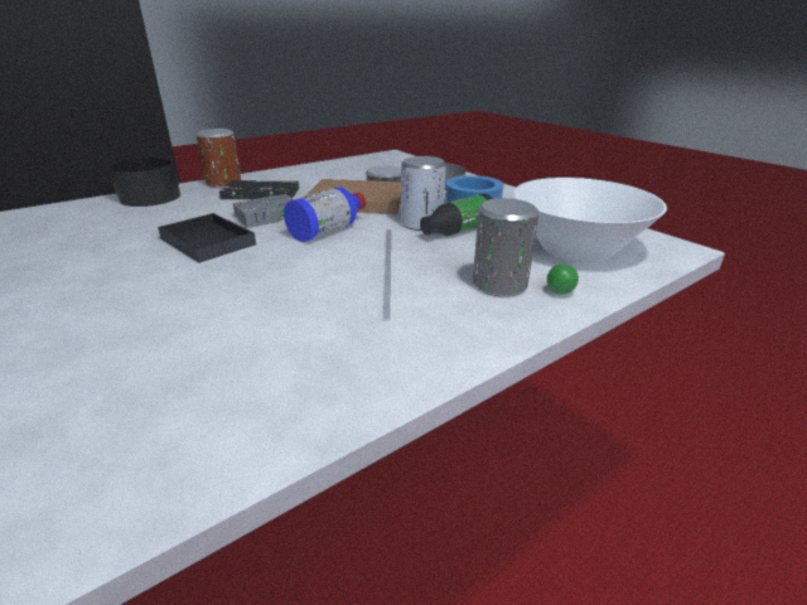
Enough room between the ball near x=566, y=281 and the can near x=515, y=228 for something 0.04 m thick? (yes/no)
no

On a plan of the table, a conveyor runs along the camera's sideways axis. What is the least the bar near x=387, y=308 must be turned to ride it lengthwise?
89°

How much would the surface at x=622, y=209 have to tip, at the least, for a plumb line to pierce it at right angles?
56°

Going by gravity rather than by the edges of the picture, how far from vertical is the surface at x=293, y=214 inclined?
0°

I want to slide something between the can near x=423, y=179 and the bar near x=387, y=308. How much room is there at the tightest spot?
0.03 m

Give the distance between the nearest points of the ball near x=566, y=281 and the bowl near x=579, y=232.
0.06 m

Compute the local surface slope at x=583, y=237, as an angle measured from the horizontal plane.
57°

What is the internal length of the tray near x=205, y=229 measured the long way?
0.12 m

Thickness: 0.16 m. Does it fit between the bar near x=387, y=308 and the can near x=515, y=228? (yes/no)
no

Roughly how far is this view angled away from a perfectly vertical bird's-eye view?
60°

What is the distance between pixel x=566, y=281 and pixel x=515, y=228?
0.10 m

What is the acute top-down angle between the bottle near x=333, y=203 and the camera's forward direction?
40°

